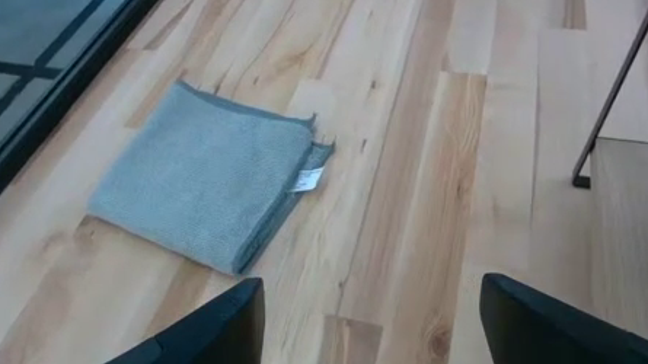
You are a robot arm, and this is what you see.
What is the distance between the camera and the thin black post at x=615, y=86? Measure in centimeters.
Approximately 30 centimeters.
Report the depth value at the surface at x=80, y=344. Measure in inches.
Approximately 13 inches.
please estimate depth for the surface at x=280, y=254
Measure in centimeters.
Approximately 36 centimeters.
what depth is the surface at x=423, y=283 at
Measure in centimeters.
Approximately 33 centimeters.
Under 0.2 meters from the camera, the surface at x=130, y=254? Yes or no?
No.
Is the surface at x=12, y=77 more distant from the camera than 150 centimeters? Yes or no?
Yes.
